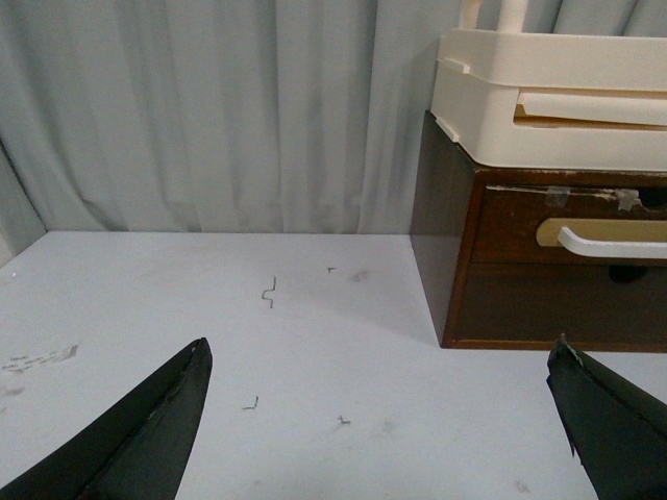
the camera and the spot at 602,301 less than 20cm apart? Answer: no
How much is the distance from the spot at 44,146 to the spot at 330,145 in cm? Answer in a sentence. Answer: The spot at 44,146 and the spot at 330,145 are 41.7cm apart.
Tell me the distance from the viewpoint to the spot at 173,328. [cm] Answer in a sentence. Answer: Seen from the camera, the spot at 173,328 lies at a depth of 50.6cm.
